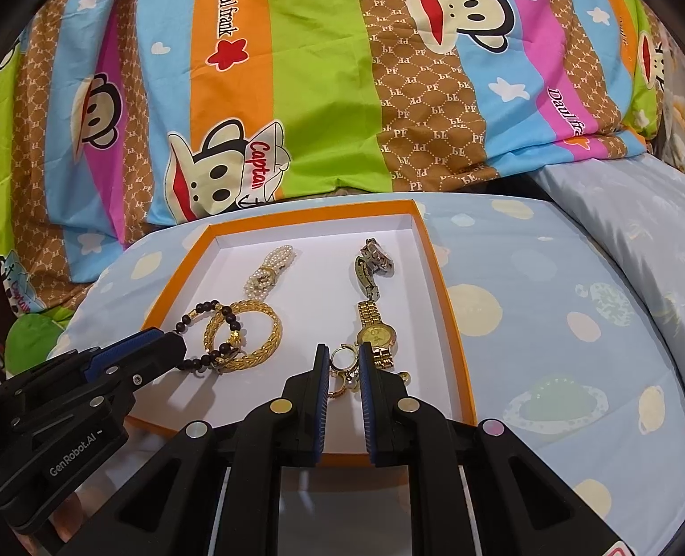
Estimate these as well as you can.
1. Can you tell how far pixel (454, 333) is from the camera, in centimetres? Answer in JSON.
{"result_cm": 12.7}
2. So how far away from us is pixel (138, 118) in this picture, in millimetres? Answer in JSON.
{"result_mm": 363}
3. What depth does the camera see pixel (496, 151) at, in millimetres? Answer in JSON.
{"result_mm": 286}
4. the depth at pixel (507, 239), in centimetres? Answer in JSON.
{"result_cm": 22.1}
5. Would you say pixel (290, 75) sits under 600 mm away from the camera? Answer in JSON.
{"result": true}
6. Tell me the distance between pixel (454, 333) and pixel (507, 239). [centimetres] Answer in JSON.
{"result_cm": 14.9}
